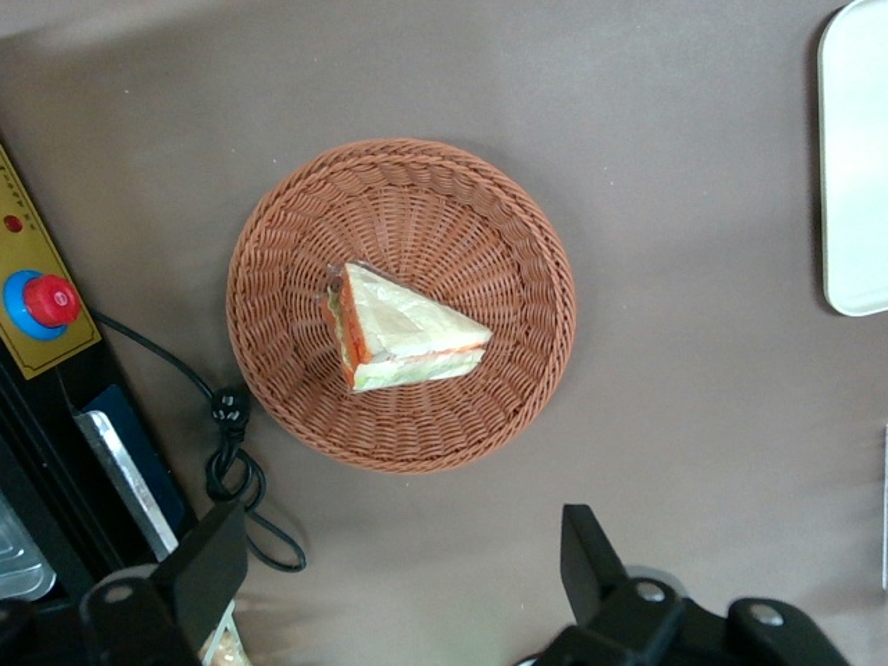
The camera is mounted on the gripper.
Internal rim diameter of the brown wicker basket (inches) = 10.9
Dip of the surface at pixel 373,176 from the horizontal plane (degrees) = 60
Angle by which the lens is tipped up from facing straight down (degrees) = 19
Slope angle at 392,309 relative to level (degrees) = 71
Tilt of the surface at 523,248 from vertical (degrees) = 31
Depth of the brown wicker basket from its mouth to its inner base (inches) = 1.7
